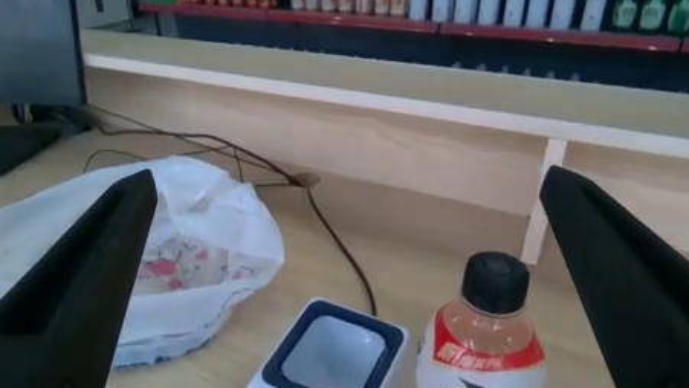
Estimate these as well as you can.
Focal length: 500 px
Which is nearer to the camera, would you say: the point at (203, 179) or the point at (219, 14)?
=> The point at (203, 179)
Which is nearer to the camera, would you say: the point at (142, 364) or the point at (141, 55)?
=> The point at (142, 364)
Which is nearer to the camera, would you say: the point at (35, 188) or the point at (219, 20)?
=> The point at (35, 188)
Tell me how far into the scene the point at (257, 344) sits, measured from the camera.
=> 48.0 centimeters
